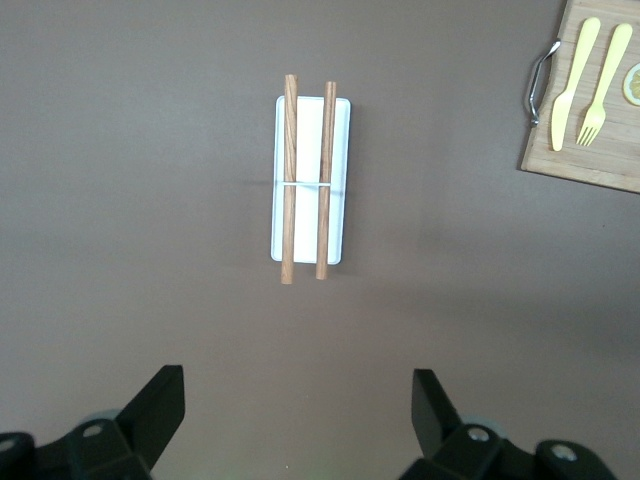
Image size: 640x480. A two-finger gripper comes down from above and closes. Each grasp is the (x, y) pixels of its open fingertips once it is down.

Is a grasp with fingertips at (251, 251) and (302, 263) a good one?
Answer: No

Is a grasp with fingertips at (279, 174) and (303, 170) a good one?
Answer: Yes

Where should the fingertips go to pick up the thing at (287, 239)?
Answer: [[277, 182], [310, 183]]

